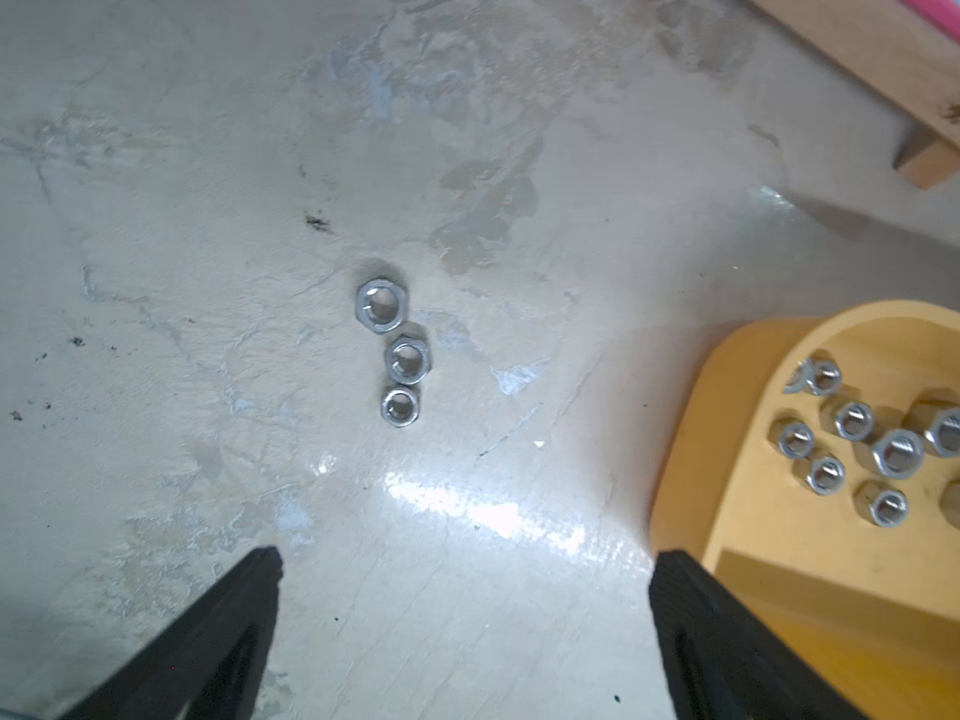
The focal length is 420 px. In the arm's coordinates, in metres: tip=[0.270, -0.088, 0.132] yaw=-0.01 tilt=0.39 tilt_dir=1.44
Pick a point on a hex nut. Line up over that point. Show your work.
Hex nut: at (881, 503)
Going straight down, the gripper lands at: (461, 416)
Error right in the image: about 0.216 m
Error up in the image: about -0.044 m
Image right, in the arm's axes = (cos(yaw), sin(yaw)) = (cos(-0.01), sin(-0.01)) = (1.000, -0.010)
Image up, in the arm's axes = (-sin(yaw), cos(yaw)) = (0.010, 1.000)
Move = error right * image right + error up * image up = 0.216 * (1.000, -0.010) + (-0.044) * (0.010, 1.000) = (0.216, -0.046) m
Goal = tip + move = (0.270, -0.088) + (0.216, -0.046) = (0.486, -0.134) m
Distance to move = sqrt(0.216^2 + (-0.046)^2) = 0.221 m
Lined up already (within 0.02 m)? 0.221 >= 0.02, so no
